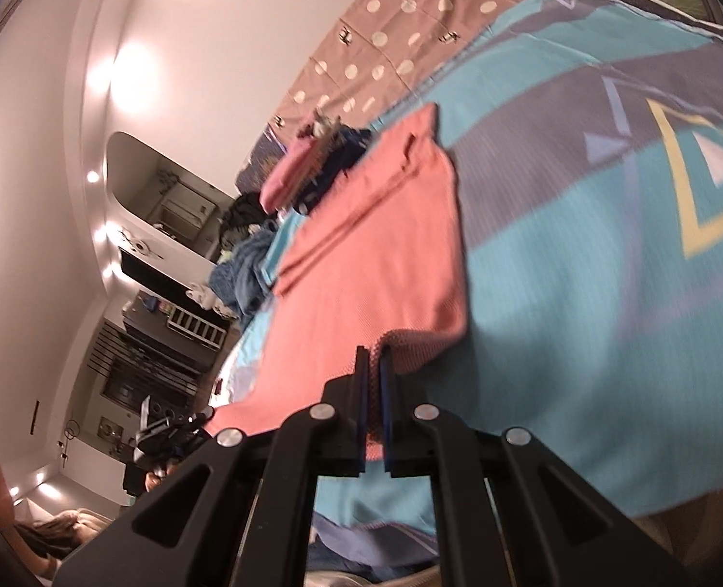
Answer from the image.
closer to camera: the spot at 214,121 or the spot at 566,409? spot at 566,409
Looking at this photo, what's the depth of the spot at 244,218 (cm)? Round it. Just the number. 151
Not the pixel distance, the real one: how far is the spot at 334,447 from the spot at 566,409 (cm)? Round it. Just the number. 10
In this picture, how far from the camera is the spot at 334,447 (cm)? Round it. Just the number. 7
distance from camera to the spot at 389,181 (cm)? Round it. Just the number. 36
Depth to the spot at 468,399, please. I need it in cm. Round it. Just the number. 15
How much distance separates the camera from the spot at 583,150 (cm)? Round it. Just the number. 14
